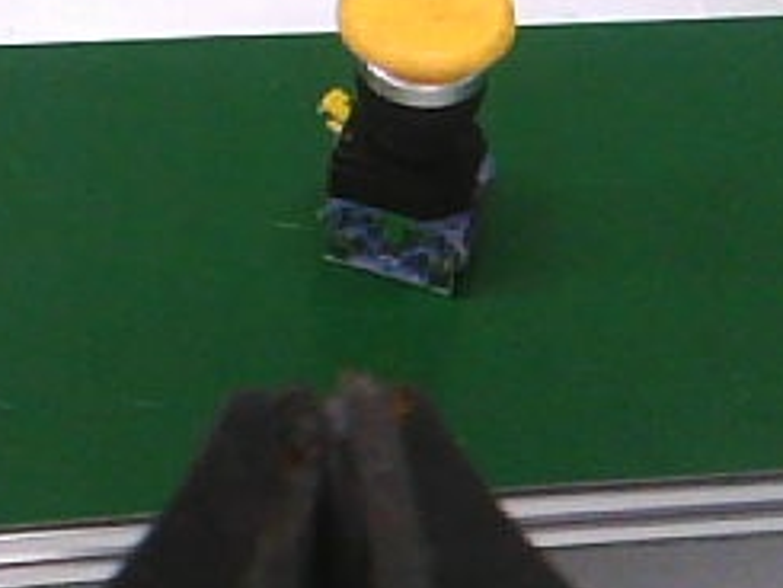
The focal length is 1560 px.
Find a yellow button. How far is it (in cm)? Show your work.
Pixel: (426, 20)
Opposite edges: (340, 20), (512, 20)
Span in the image = 512 - 340 = 172 px
Actual span ≈ 3.6 cm
Distance = focal length × actual span / span in the image = 1560 × 3.6 / 172 = 32.7 cm
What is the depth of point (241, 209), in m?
0.39
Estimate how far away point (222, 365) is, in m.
0.35
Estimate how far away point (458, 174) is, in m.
0.35
